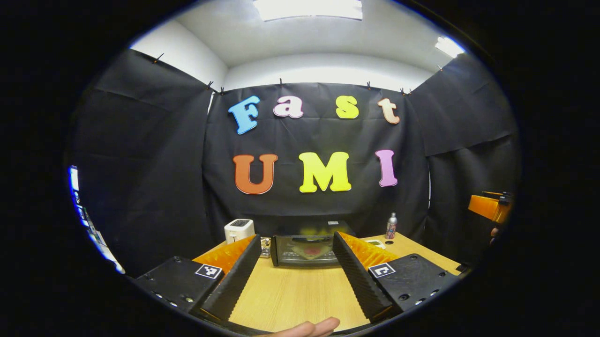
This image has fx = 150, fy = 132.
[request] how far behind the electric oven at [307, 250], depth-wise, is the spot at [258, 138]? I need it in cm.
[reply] 49.4 cm
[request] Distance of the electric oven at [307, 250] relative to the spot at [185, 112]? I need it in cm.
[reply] 116.3 cm
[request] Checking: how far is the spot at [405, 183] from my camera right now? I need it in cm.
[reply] 92.9 cm
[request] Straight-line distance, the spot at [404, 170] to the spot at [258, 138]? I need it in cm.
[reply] 112.3 cm
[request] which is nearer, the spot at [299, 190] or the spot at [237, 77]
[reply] The spot at [299, 190]
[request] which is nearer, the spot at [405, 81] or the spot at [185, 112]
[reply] The spot at [185, 112]
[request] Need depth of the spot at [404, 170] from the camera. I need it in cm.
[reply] 94.9 cm
